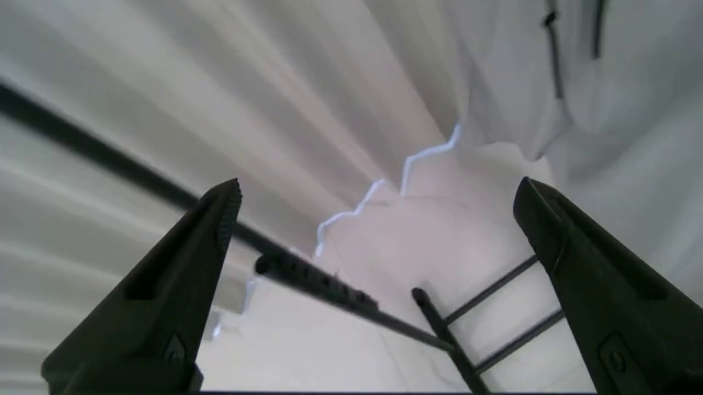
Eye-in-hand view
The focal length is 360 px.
closest between point 421,352 and point 390,175 ... point 421,352
direct distance point 421,352–point 33,315 (centimeters) ... 109.0
camera-to-point 330,97 distance (centimeters) ... 98.8
